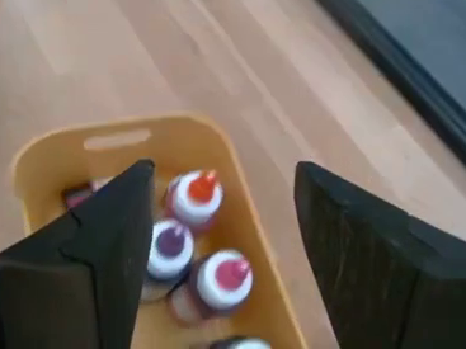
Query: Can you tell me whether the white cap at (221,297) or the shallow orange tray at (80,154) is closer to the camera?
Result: the white cap
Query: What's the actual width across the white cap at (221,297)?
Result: around 30 millimetres
